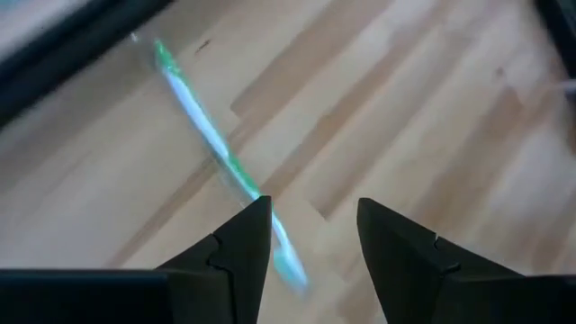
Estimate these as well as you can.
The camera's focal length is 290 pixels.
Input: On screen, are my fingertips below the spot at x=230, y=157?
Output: yes
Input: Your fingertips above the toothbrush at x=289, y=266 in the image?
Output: yes
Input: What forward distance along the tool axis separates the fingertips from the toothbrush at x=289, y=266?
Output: 6.8 centimetres
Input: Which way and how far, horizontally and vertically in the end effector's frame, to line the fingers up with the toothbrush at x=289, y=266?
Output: 1.1 centimetres to the left and 7.9 centimetres down
